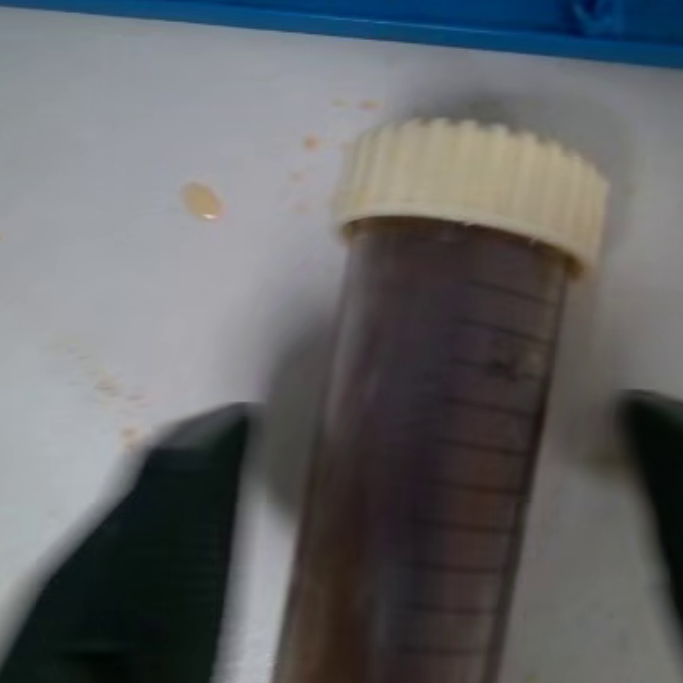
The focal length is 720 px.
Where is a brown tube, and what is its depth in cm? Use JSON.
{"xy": [426, 501], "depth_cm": 8.4}
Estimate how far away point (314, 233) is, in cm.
11.6
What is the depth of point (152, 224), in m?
0.120
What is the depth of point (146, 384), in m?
0.118
